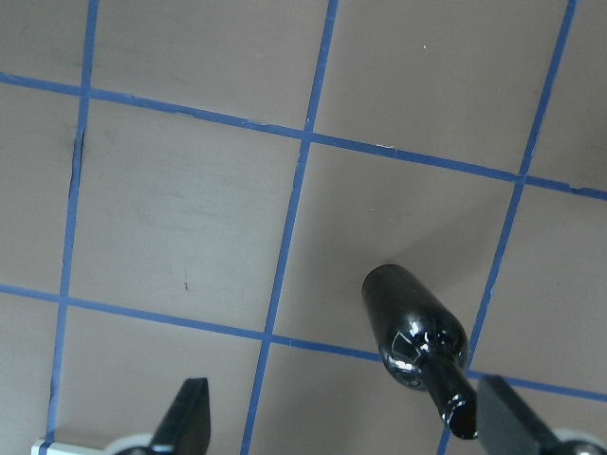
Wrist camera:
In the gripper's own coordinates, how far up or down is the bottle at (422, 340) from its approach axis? 4.7 centimetres down
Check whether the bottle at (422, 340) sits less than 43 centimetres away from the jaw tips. yep
